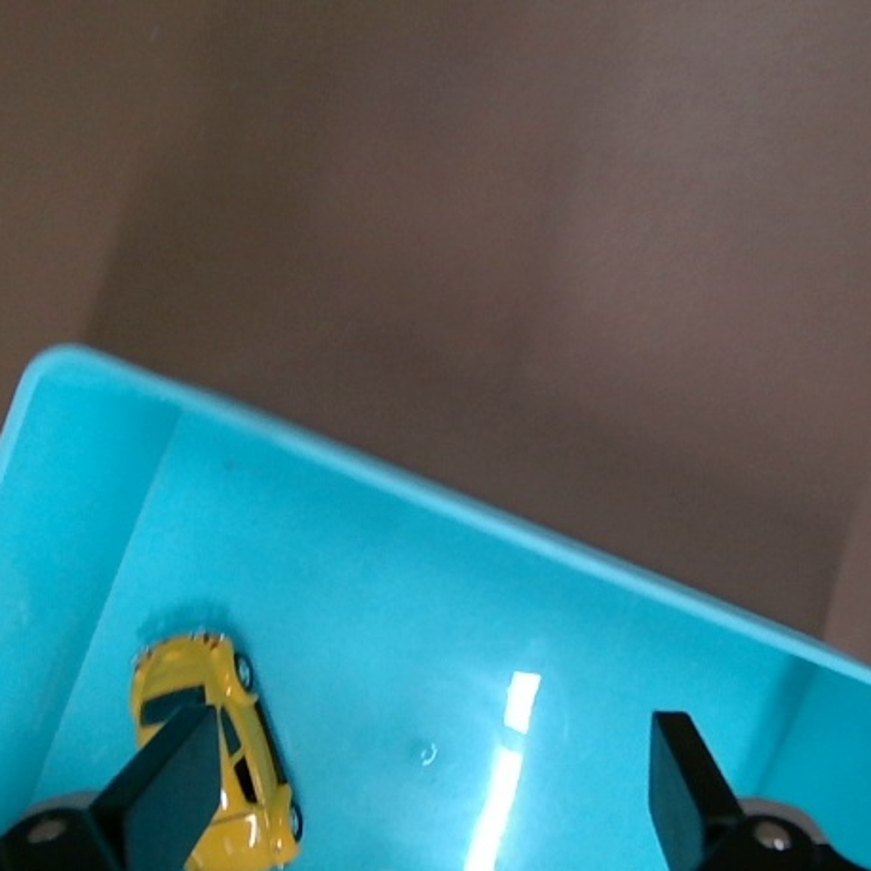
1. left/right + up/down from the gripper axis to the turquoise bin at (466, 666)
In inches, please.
0.1 inches right; 1.9 inches down
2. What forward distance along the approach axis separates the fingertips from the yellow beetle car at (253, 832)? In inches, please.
approx. 4.7 inches
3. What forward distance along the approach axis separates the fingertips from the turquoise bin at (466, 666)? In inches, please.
approx. 6.0 inches
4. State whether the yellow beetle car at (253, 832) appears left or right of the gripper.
left
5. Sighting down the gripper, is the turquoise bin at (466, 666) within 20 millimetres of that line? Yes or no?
no
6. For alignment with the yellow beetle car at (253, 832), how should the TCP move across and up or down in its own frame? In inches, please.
3.3 inches left; 4.1 inches down
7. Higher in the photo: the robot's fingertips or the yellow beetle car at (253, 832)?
the robot's fingertips
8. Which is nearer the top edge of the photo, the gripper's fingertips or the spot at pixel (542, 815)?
the gripper's fingertips
